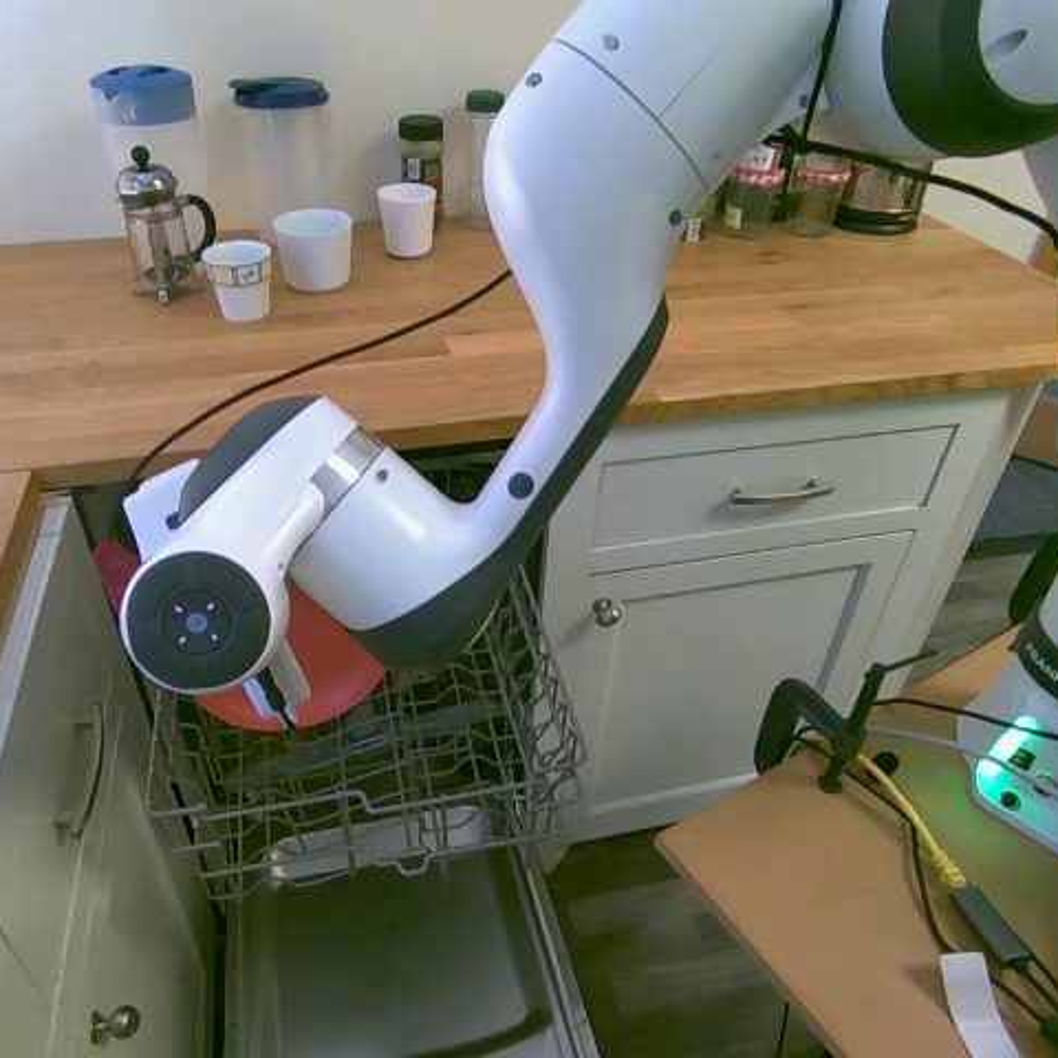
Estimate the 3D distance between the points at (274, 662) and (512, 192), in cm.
35.4
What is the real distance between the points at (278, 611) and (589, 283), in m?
0.221
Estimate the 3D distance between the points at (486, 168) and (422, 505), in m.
0.178
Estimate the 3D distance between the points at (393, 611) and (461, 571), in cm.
4.3
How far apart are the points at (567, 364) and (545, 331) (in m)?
0.020
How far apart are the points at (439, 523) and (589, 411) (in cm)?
10.7
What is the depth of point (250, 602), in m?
0.423
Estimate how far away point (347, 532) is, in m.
0.466
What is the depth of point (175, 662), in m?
0.424
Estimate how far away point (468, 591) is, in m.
0.476
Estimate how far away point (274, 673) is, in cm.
60.0
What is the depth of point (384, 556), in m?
0.470
